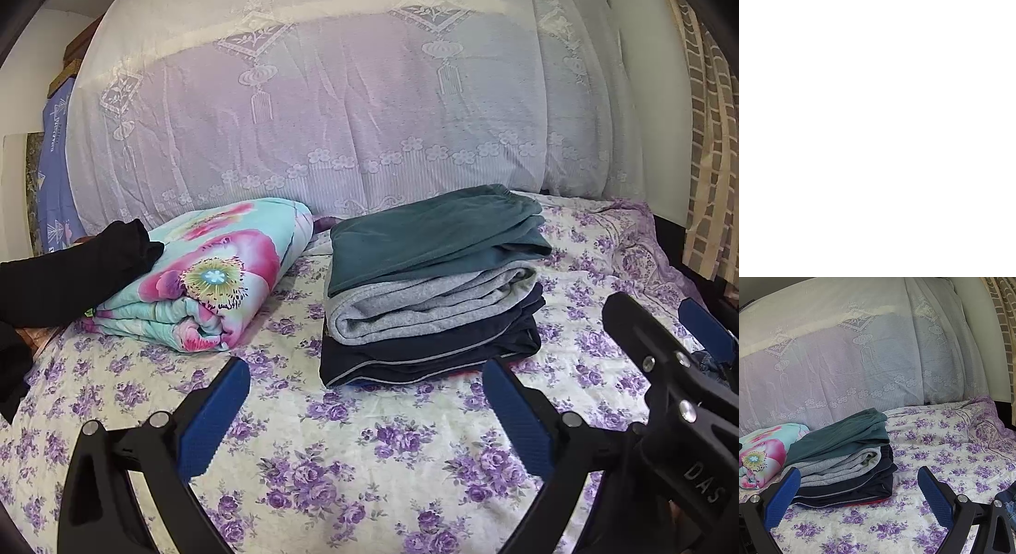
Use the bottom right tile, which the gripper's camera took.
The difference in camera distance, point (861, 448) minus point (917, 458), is -195 mm.
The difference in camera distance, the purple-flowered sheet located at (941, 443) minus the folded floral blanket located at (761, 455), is 177 mm.
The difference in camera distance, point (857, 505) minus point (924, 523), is 70 mm.
